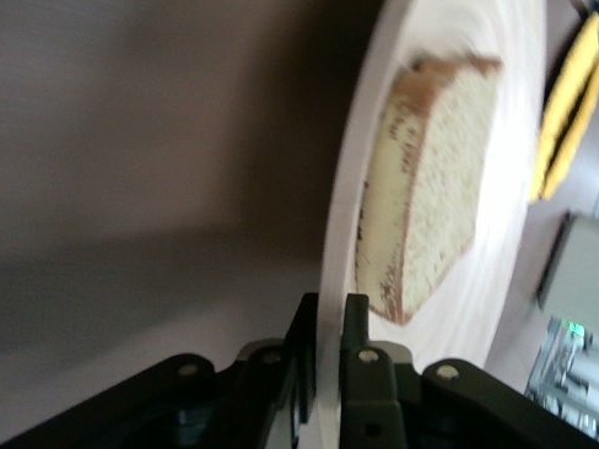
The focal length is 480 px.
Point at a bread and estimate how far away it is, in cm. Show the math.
Location: (420, 204)
Opposite edges: (402, 322), (442, 60)
Apparent span = √((442 - 402)² + (322 - 60)²) = 265 px
Physical span ≈ 10.7 cm
Depth = focal length × physical span / apparent span = 480 × 10.7 / 265 = 19.4 cm
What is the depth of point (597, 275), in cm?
103.6
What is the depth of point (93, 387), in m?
0.148
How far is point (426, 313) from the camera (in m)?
0.286
